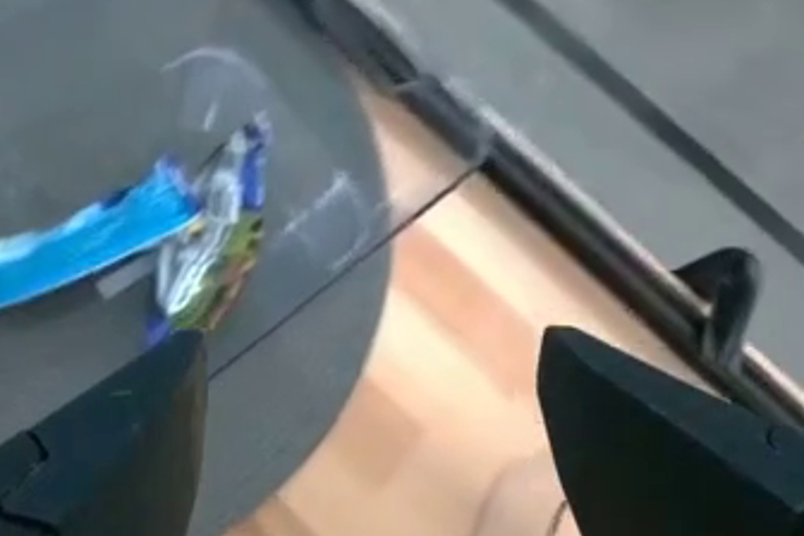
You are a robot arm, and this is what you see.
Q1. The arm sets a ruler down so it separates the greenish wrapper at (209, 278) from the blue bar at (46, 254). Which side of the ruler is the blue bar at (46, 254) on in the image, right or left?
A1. Left

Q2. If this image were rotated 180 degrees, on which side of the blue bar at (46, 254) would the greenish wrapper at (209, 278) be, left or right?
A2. Left

